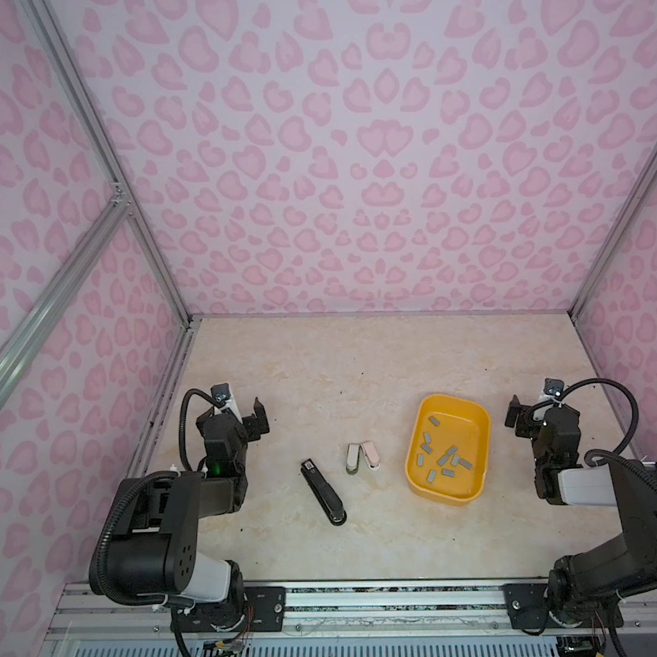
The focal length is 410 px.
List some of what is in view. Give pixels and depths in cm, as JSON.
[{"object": "black stapler", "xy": [329, 499], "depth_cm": 84.8}]
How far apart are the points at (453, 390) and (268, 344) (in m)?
0.527
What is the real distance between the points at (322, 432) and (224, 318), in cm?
50.2
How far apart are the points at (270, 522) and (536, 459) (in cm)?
54.9
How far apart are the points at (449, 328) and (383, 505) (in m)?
0.556
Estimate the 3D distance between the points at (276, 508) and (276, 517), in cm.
1.8
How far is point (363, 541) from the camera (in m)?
0.831
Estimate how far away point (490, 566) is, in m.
0.807
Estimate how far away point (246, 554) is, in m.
0.817
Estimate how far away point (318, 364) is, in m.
1.122
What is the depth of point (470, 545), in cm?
82.4
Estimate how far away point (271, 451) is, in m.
0.972
